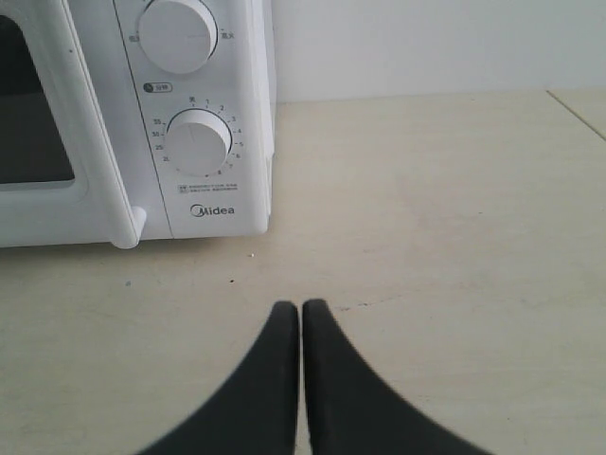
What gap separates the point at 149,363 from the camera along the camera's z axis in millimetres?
318

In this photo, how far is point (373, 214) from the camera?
450mm

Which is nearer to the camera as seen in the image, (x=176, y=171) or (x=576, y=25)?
(x=176, y=171)

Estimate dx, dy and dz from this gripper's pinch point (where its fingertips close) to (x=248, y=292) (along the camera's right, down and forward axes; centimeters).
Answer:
(-4.1, 3.5, 24.9)

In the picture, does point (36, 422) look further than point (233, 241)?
No

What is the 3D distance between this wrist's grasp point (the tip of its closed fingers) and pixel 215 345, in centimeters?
22.5

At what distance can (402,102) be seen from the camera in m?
0.666

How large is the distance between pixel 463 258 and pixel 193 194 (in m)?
0.229

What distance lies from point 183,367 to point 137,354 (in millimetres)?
35

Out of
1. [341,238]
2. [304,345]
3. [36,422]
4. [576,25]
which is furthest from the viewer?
[576,25]

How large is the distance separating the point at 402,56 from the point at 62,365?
0.535 metres

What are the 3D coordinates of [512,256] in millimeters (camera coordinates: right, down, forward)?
(177, 41, 394)

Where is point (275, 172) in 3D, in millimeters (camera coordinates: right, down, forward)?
(-29, -38, 522)

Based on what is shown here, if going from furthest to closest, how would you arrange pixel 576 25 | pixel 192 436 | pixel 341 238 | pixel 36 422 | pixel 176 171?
pixel 576 25 → pixel 341 238 → pixel 176 171 → pixel 36 422 → pixel 192 436

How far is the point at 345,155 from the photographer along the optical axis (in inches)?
21.52

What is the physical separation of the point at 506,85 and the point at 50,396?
65.1 cm

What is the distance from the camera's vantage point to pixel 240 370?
0.273ft

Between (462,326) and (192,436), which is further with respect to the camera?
(462,326)

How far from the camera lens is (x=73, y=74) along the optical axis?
278mm

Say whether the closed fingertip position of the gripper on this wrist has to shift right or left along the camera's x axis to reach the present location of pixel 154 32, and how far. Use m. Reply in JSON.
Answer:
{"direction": "left", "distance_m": 0.088}

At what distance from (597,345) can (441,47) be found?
438mm

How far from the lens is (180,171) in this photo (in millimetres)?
354

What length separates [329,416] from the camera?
68 millimetres

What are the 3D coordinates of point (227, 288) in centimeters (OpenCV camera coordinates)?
(-5.9, 6.5, 37.4)

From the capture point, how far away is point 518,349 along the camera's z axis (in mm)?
318

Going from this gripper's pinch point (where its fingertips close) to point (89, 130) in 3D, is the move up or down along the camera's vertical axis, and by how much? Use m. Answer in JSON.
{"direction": "up", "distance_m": 0.081}

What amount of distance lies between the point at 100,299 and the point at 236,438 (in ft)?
1.131
